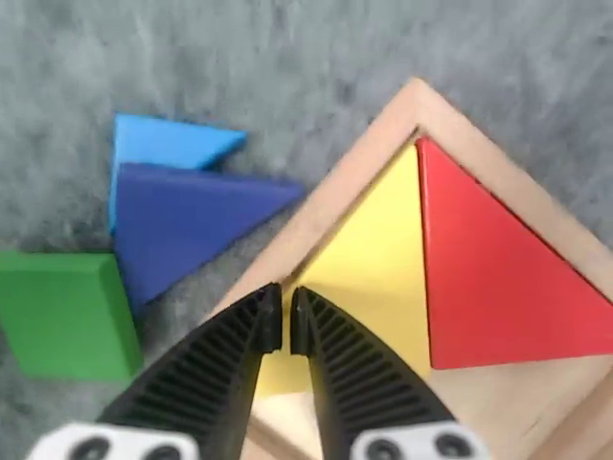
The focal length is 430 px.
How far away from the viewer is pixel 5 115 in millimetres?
124

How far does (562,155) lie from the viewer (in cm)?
13.4

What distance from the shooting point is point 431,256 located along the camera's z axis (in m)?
0.126

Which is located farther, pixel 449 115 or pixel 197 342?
pixel 449 115

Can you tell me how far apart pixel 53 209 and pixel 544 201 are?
143mm

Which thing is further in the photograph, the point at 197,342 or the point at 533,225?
the point at 533,225

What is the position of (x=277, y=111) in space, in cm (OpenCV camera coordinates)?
(-1.1, -3.5, 12.8)

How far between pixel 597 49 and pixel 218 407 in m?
0.145

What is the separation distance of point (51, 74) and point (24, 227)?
4.5cm

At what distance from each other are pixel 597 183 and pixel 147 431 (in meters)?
0.141

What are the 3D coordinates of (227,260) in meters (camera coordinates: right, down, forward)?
(-0.027, 0.009, 0.132)

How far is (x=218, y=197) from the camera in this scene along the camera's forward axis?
0.388 ft

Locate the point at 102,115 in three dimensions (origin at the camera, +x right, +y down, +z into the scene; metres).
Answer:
(-0.062, -0.033, 0.125)

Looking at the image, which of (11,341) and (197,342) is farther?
(11,341)

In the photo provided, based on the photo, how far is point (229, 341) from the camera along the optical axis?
0.102 meters

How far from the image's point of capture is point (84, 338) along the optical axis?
0.118 m

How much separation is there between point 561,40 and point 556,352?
0.308 feet

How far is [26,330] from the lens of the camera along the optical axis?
120 millimetres

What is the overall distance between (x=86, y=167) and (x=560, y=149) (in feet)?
0.468

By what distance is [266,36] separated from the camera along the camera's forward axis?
126 mm

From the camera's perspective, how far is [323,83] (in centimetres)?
12.8
